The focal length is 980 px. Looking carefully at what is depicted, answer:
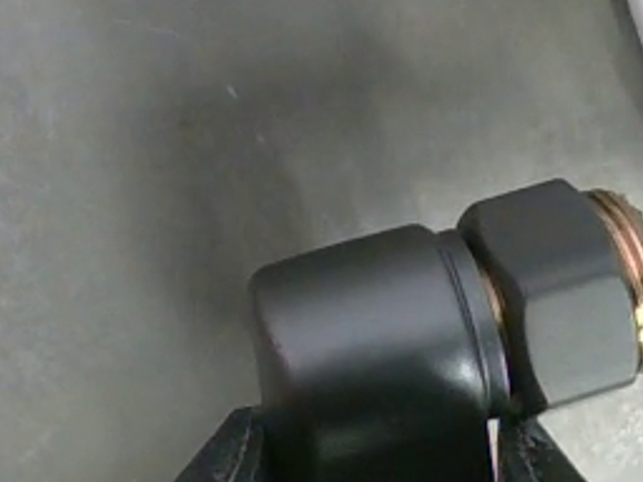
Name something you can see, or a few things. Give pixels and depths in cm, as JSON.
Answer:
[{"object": "black T-shaped fitting", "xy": [372, 365], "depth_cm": 11.3}]

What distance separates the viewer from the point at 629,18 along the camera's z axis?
15.6 cm

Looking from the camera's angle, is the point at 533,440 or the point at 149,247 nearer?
the point at 533,440

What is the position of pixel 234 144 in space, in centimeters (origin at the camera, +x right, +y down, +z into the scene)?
(-1.3, -1.4, 14.9)

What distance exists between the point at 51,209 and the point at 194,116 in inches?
0.98

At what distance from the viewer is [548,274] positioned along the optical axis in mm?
113

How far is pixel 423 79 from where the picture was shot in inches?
5.99

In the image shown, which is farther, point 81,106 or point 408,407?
point 81,106

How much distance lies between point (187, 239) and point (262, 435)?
3.7cm

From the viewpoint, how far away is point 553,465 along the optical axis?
0.117m

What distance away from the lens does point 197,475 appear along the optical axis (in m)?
0.116

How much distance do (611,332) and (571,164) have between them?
5.9 centimetres

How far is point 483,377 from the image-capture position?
11.4cm

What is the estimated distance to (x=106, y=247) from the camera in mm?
151

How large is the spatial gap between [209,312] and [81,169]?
32 mm

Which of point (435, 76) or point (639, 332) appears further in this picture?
point (435, 76)

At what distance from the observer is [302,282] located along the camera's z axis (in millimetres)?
118

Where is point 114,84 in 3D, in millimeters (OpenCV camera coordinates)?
(-29, -22, 141)
